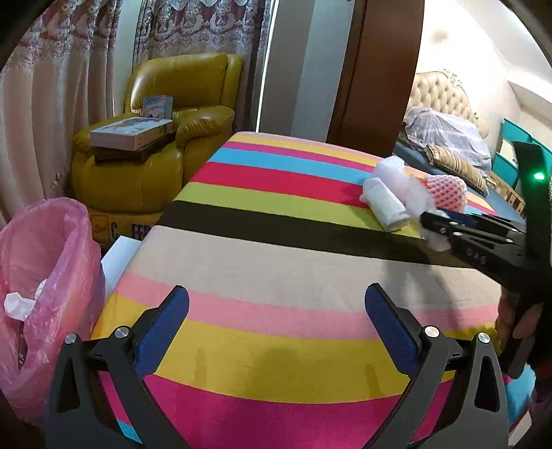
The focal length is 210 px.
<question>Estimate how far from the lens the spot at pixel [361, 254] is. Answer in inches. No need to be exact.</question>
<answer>Looks like 8 in.</answer>
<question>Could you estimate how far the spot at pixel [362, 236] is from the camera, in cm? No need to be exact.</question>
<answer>Looks like 22 cm.</answer>
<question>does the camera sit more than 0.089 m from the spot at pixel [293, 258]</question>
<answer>Yes</answer>
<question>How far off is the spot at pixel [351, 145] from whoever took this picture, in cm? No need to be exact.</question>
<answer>Depth: 70 cm.</answer>
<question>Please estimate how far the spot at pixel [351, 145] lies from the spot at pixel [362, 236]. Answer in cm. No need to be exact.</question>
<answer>Around 61 cm, point to point.</answer>
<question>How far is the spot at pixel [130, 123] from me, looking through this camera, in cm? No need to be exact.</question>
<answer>79 cm from the camera.</answer>
